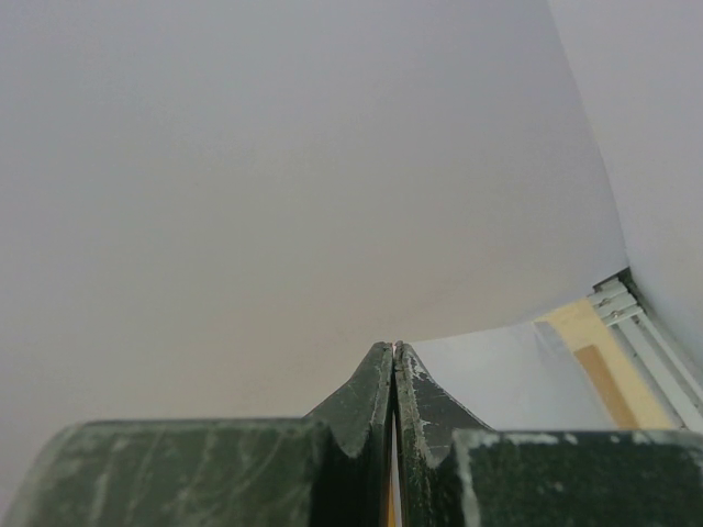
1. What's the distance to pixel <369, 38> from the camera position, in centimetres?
Close to 51.1 cm.
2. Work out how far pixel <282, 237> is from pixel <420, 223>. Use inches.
Estimated: 7.3 in.
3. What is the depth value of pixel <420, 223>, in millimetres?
That's 641 mm.
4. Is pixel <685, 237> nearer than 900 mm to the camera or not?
yes
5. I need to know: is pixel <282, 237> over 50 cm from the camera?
yes
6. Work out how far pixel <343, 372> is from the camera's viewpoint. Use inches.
The depth is 31.5 in.
